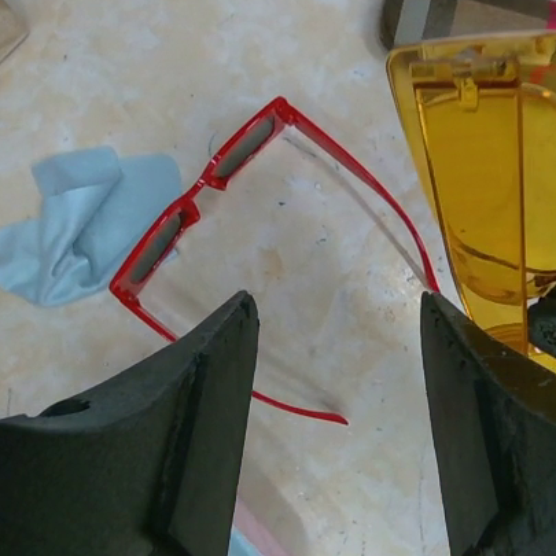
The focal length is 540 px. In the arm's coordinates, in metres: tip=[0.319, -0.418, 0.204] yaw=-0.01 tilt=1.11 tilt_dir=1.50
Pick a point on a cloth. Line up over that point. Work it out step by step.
Cloth: pixel (52, 258)
Where the gripper would land: (309, 339)
Error right in the image ≈ -0.143 m
Error up in the image ≈ 0.041 m
Image right, in the arm's axes = (cos(yaw), sin(yaw)) = (cos(-0.01), sin(-0.01)) = (1.000, -0.010)
Image up, in the arm's axes = (-sin(yaw), cos(yaw)) = (0.010, 1.000)
Move = error right × image right + error up × image up = -0.143 × (1.000, -0.010) + 0.041 × (0.010, 1.000) = (-0.143, 0.042) m
Target = tip + move = (0.319, -0.418) + (-0.143, 0.042) = (0.176, -0.376) m
Distance to move = √((-0.143)² + 0.042²) = 0.149 m
Lined up already (within 0.02 m)? 0.149 ≥ 0.02, so no
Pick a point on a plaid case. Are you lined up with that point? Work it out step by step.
Plaid case: pixel (429, 3)
Where the gripper would land: (309, 339)
Error right in the image ≈ 0.070 m
Error up in the image ≈ 0.205 m
Image right, in the arm's axes = (cos(yaw), sin(yaw)) = (cos(-0.01), sin(-0.01)) = (1.000, -0.010)
Image up, in the arm's axes = (-sin(yaw), cos(yaw)) = (0.010, 1.000)
Move = error right × image right + error up × image up = 0.070 × (1.000, -0.010) + 0.205 × (0.010, 1.000) = (0.072, 0.204) m
Target = tip + move = (0.319, -0.418) + (0.072, 0.204) = (0.391, -0.214) m
Distance to move = √(0.072² + 0.204²) = 0.216 m
Lined up (within 0.02 m)? 0.216 ≥ 0.02, so no
